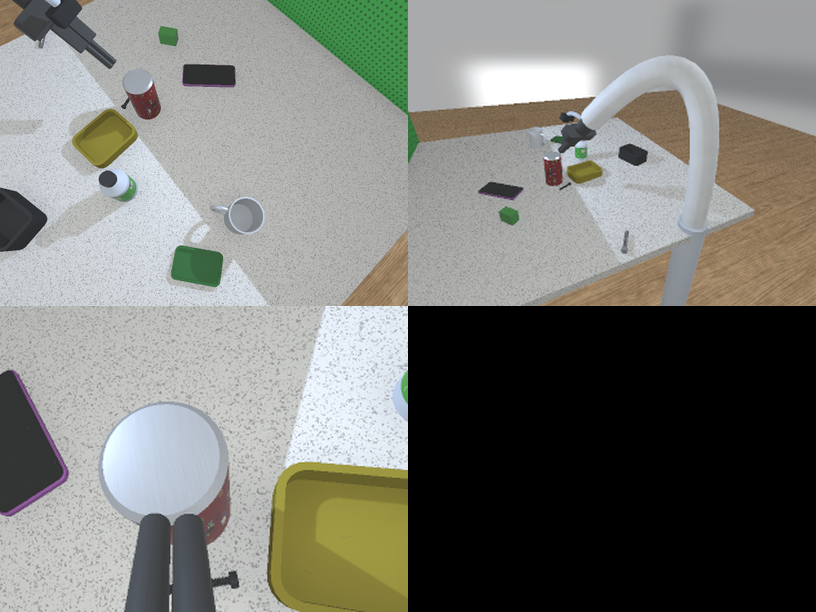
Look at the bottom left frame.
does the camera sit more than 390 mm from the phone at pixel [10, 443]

no

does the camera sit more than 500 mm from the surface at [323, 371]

no

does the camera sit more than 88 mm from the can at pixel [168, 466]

yes

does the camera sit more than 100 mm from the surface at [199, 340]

yes

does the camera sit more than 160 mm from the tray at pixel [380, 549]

yes

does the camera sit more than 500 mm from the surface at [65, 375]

no

